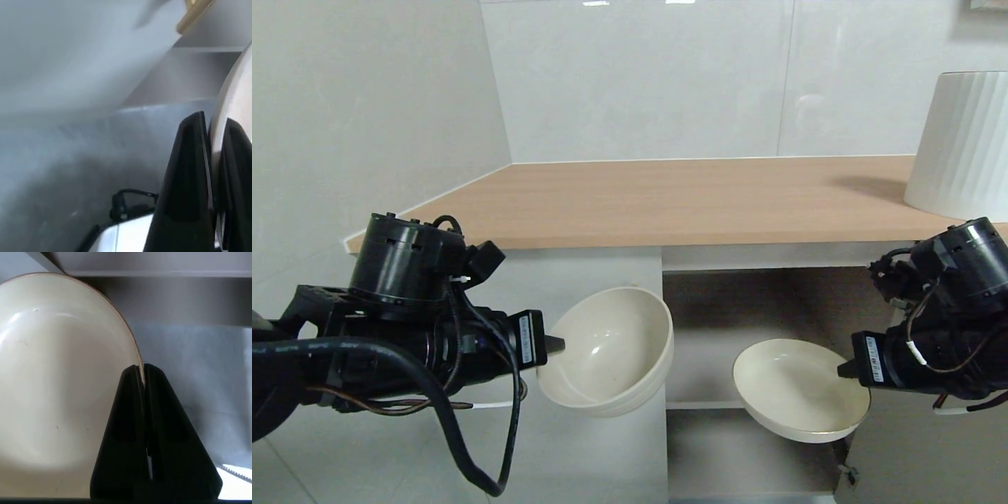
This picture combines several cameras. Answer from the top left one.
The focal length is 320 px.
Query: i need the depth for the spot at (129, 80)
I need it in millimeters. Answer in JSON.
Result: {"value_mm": 456}
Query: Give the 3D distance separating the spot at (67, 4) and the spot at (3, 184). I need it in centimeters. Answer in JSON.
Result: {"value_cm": 55.9}
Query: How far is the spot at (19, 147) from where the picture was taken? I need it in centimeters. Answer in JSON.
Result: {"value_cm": 75.3}
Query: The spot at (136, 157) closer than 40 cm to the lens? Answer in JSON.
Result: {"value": false}
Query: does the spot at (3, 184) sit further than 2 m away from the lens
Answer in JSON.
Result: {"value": false}
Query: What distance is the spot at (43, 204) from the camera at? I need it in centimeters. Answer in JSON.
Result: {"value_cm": 74.6}
